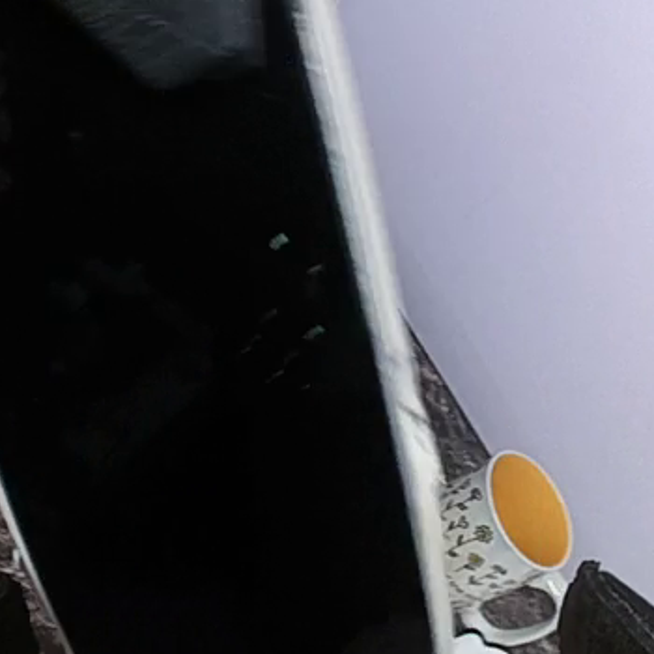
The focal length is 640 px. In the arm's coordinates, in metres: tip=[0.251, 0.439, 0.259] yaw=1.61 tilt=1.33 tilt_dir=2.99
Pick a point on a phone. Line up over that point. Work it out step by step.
Phone: pixel (161, 283)
Going straight down, the gripper lands at: (293, 621)
Error right in the picture ≈ -0.040 m
Error up in the picture ≈ 0.035 m
Picture right, in the arm's axes = (cos(yaw), sin(yaw)) = (cos(1.61), sin(1.61)) = (-0.039, 0.999)
Picture up, in the arm's axes = (-sin(yaw), cos(yaw)) = (-0.999, -0.039)
Move = error right · picture right + error up · picture up = -0.040 · (-0.039, 0.999) + 0.035 · (-0.999, -0.039) = (-0.033, -0.041) m
New position = tip + move = (0.251, 0.439) + (-0.033, -0.041) = (0.218, 0.398) m
Length of the move = √((-0.033)² + (-0.041)²) = 0.053 m
Lined up to begin with (within 0.02 m)? 0.053 ≥ 0.02, so no
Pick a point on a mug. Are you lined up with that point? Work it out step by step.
Mug: pixel (490, 565)
Going straight down, the gripper lands at: (293, 621)
Error right in the picture ≈ 0.250 m
Error up in the picture ≈ 0.114 m
Picture right, in the arm's axes = (cos(yaw), sin(yaw)) = (cos(1.61), sin(1.61)) = (-0.039, 0.999)
Picture up, in the arm's axes = (-sin(yaw), cos(yaw)) = (-0.999, -0.039)
Move = error right · picture right + error up · picture up = 0.250 · (-0.039, 0.999) + 0.114 · (-0.999, -0.039) = (-0.124, 0.245) m
New position = tip + move = (0.251, 0.439) + (-0.124, 0.245) = (0.127, 0.684) m
Length of the move = √((-0.124)² + 0.245²) = 0.275 m
Lined up (within 0.02 m)? 0.275 ≥ 0.02, so no
